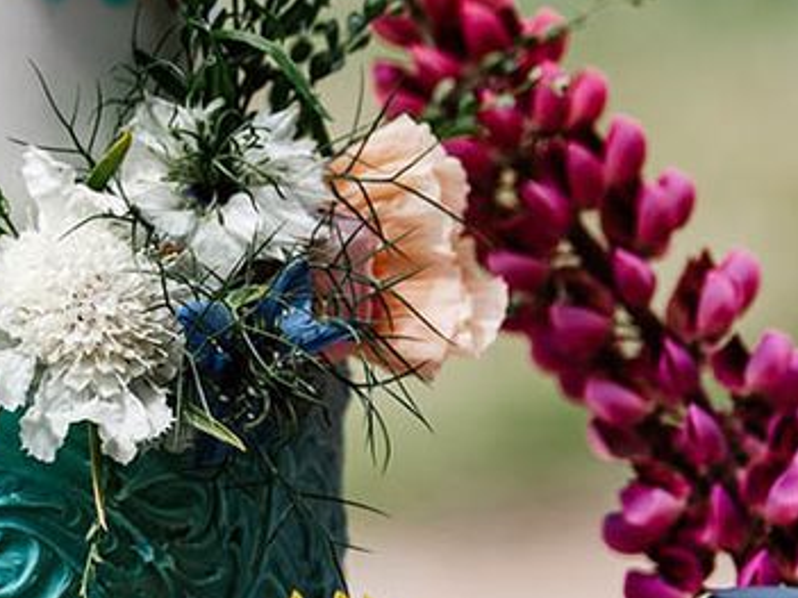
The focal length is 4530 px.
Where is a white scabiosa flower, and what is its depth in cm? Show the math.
Position in the image: (73, 324)
Opposite edges: (37, 151), (117, 460)
Size in the image = √((117 - 37)² + (460 - 151)²) = 319 px
Real size ≈ 7.0 cm
Depth = focal length × real size / size in the image = 4530 × 7.0 / 319 = 99.4 cm
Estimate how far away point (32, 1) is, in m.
1.031
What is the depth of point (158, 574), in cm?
101.7
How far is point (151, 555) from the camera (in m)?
1.014
